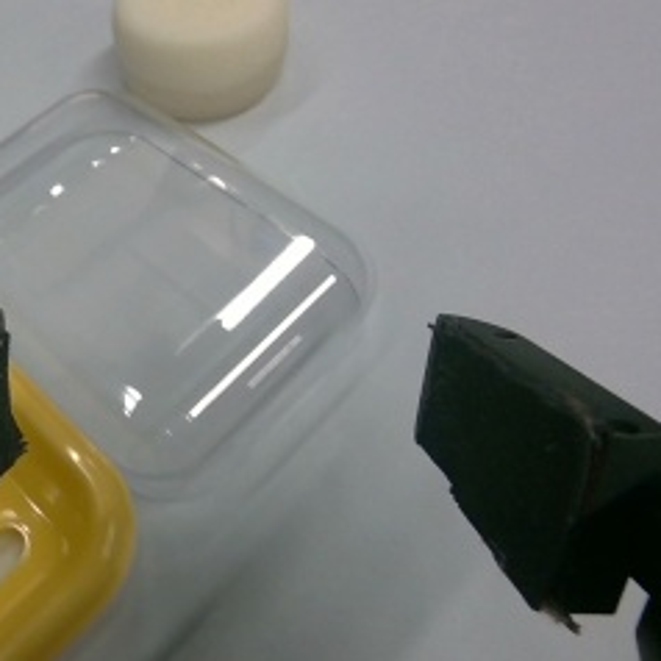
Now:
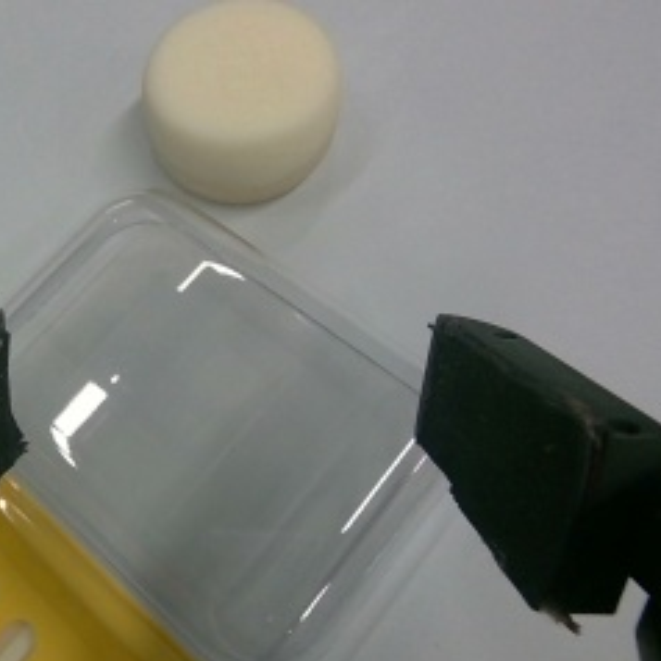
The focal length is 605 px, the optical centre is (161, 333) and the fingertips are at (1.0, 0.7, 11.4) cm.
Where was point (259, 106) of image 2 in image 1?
[211, 16]
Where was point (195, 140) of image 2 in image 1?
[151, 42]
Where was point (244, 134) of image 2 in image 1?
[195, 36]
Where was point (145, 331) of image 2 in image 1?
[97, 214]
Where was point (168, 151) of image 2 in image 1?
[129, 62]
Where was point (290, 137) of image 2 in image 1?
[239, 44]
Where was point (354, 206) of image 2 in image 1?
[301, 126]
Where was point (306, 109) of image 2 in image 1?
[255, 17]
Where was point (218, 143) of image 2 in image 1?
[171, 44]
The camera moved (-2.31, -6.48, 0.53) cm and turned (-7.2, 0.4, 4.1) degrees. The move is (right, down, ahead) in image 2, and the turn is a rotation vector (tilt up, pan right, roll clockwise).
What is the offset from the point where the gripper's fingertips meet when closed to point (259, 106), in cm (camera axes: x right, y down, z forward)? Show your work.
Same point in image 1: (211, 16)
Lens distortion: small
Corrected for the turn = (211, 16) rotated by (7.2, -0.4, -4.1) degrees = (183, -91)
Shift in y = -91 - 106 = -197 px
Pixels from centre = -91 - 333 = -424 px
Depth = (focal length * move down - pixels from centre * move ahead) / shift = (605 * (-6.48) - (-424) * 0.53) / (-197) = (-3920.4 - (-224.72)) / (-197) = -3695.68 / (-197) = 18.8 cm
Right of the camera = (x - centre x) * depth / focal length = (259 - 161) * 18.8 / 605 = 3.0 cm
Down from the camera = (y - centre y) * depth / focal length = (106 - 333) * 18.8 / 605 = -7.1 cm
Offset = (right, down, depth) - fingertips = (3.0, -7.1, 18.8) - (1.0, 0.7, 11.4) = (2.0, -7.8, 7.4) cm
Between the fingers? no
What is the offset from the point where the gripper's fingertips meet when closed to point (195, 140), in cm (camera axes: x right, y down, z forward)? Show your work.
Same point in image 1: (151, 42)
Lens distortion: small
Corrected for the turn = (151, 42) rotated by (7.2, -0.4, -4.1) degrees = (121, -56)
Shift in y = -56 - 140 = -196 px
Pixels from centre = -56 - 333 = -389 px
Depth = (focal length * move down - pixels from centre * move ahead) / shift = (605 * (-6.48) - (-389) * 0.53) / (-196) = (-3920.4 - (-206.17)) / (-196) = -3714.23 / (-196) = 19.0 cm
Right of the camera = (x - centre x) * depth / focal length = (195 - 161) * 19.0 / 605 = 1.1 cm
Down from the camera = (y - centre y) * depth / focal length = (140 - 333) * 19.0 / 605 = -6.1 cm
Offset = (right, down, depth) - fingertips = (1.1, -6.1, 19.0) - (1.0, 0.7, 11.4) = (0.1, -6.8, 7.6) cm
Between the fingers? no
